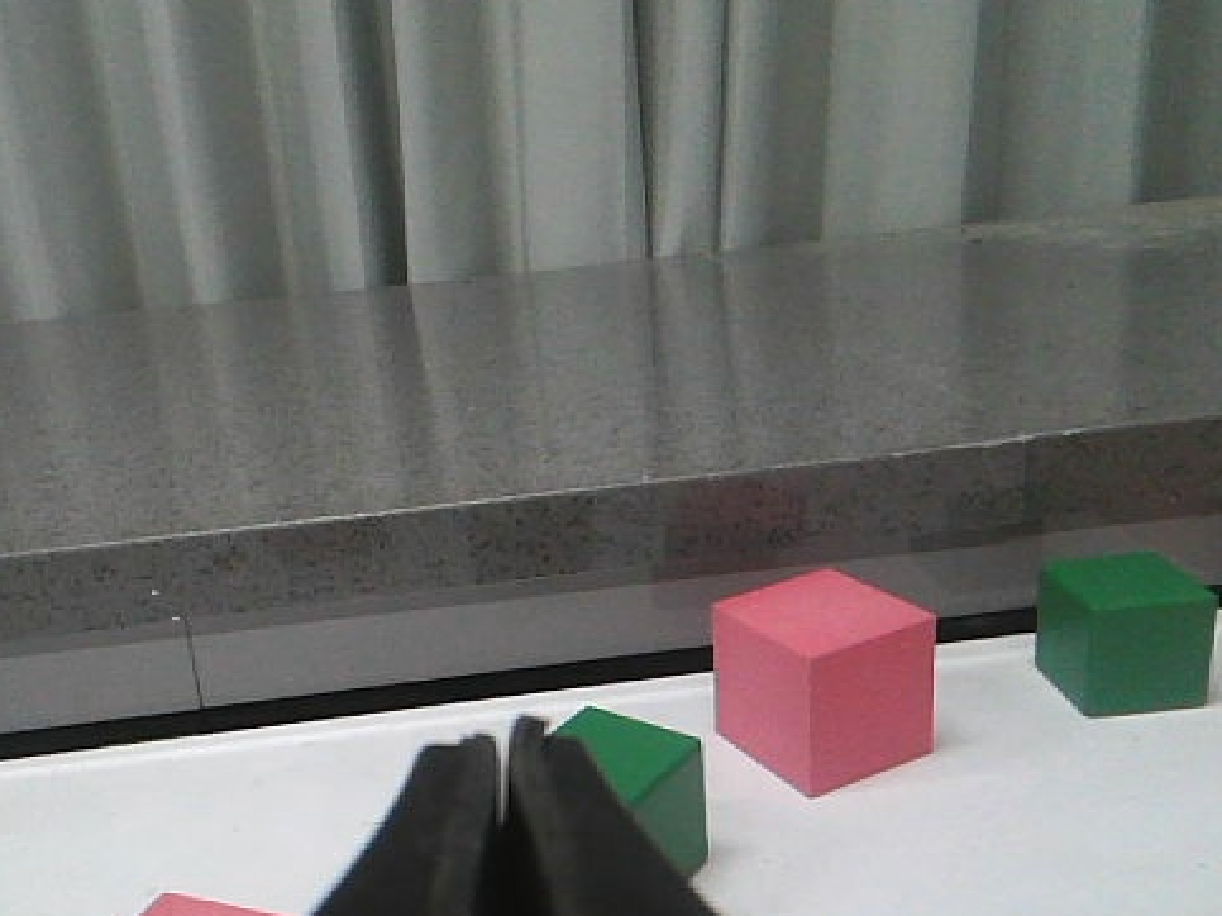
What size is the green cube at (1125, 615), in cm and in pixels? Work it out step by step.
Actual size ≈ 6.5 cm
Endpoints: (1125, 555), (1125, 712)
Size in the image = 712 - 555 = 157 px
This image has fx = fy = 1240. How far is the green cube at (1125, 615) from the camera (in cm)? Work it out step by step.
Distance = focal length × actual size / size in the image = 1240 × 6.5 / 157 = 51.3 cm
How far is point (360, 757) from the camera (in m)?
0.527
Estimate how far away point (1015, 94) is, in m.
1.150
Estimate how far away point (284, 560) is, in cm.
53.2
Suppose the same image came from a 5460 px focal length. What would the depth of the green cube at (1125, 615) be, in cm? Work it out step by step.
Distance = focal length × actual size / size in the image = 5460 × 6.5 / 157 = 226.1 cm
